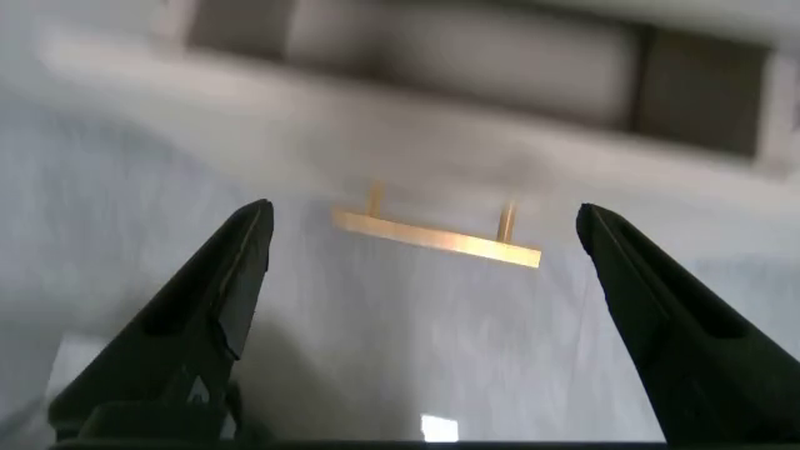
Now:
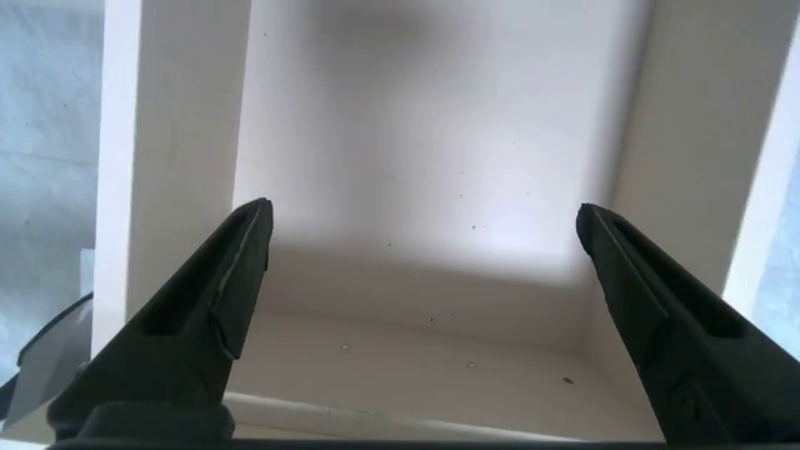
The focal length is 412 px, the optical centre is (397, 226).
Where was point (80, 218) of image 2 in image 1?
[63, 318]
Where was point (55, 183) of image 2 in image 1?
[48, 280]
